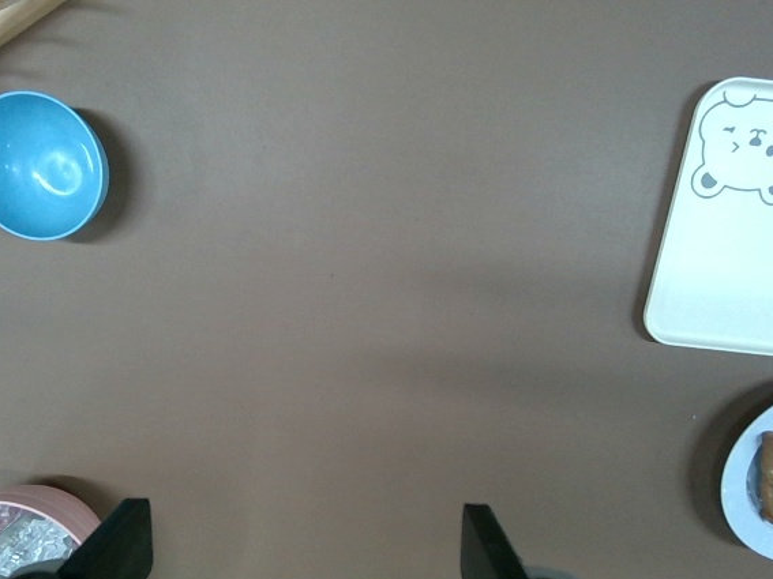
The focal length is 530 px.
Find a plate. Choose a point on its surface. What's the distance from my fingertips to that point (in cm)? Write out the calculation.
Where the fingertips would meet: pixel (307, 532), depth ≈ 16.4 cm
Plate: pixel (710, 293), depth ≈ 55.8 cm
Ahead = object depth - fingertip depth = 55.8 - 16.4 = 39.4 cm
Right of the fingertips ≈ 40.4 cm
Down from the fingertips ≈ -10.4 cm
Straight-line distance = √(ahead² + right² + down²) = √(39.4² + 40.4² + (-10.4)²) = 57.4 cm
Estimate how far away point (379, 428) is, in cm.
60.7
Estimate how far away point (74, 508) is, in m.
0.590
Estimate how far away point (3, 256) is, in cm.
57.1
